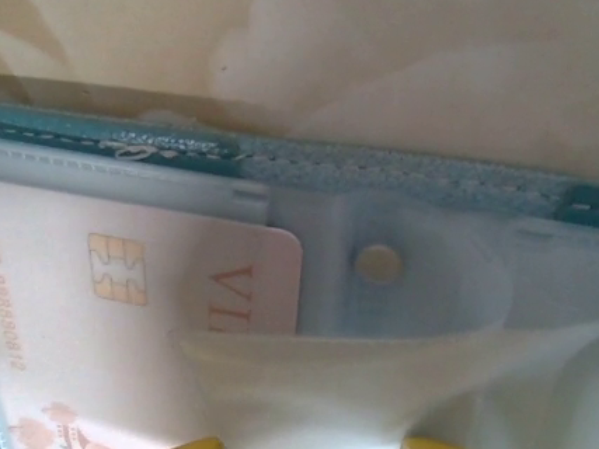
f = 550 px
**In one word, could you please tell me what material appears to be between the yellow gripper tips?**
Plastic

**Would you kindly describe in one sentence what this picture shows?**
A pale card with a gold chip sits in a teal holder with translucent plastic sleeves, and two yellow gripper tips show at the bottom edge.

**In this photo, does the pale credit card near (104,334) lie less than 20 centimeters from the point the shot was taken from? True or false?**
True

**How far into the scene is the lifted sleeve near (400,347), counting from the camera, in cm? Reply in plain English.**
8.0 centimeters, roughly.

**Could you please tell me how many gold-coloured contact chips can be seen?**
There is one gold-coloured chip visible.

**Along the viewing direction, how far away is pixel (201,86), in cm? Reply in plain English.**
7.7 centimeters from the camera.

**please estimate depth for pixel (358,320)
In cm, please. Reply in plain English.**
It's roughly 8.0 centimeters from the lens.

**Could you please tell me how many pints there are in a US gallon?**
There are eight pints in a US gallon.

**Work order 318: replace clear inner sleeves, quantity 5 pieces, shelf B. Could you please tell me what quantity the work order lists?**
5 pieces

